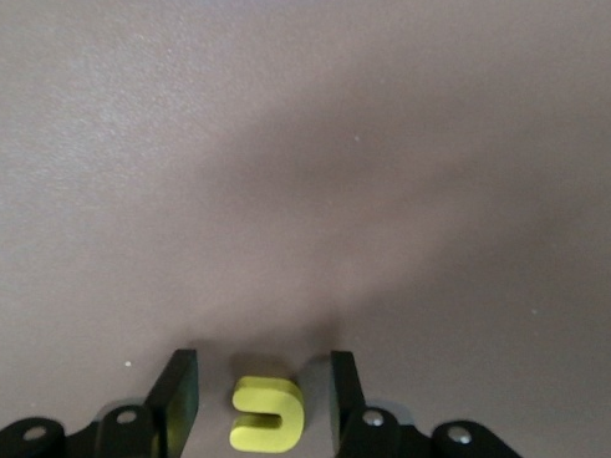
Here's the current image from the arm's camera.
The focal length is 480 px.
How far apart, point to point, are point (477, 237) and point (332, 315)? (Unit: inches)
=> 2.1 inches
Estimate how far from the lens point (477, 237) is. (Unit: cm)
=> 16.0 centimeters
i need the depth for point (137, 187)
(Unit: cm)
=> 15.5 centimeters
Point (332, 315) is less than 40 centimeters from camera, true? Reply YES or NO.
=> YES
